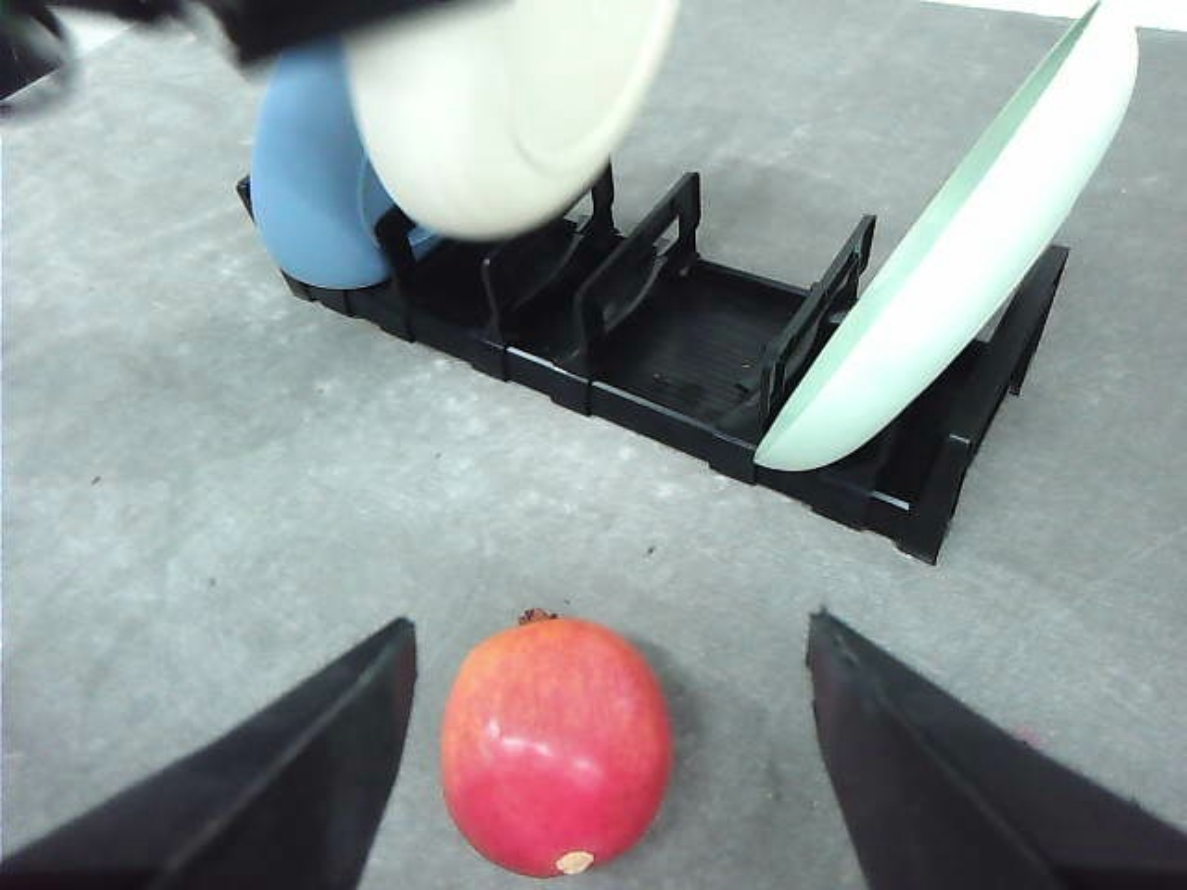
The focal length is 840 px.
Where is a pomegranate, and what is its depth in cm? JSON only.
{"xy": [557, 740], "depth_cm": 25.1}
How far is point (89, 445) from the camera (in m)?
0.457
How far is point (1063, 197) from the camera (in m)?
0.239
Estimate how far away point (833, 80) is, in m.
0.595
